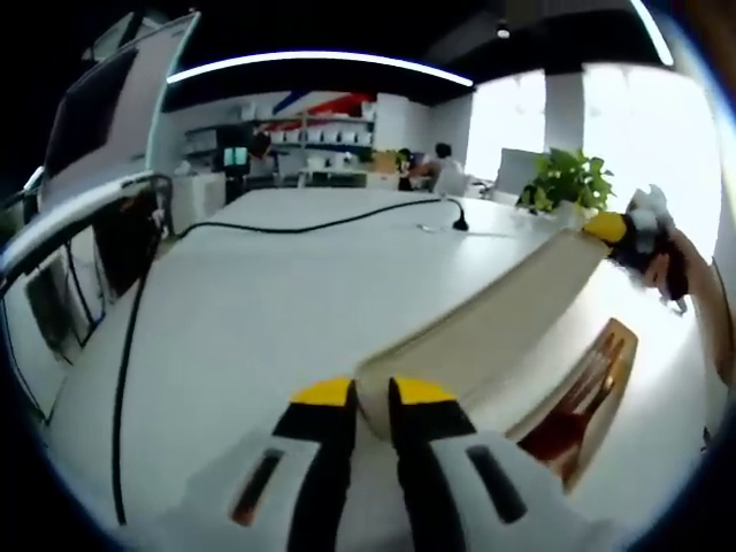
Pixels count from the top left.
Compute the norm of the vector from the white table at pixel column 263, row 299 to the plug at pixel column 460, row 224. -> 0.405 meters
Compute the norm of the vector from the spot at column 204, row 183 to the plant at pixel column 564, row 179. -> 3.476 meters
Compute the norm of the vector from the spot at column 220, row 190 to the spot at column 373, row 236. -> 3.590 meters
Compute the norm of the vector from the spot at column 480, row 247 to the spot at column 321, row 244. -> 0.264 meters
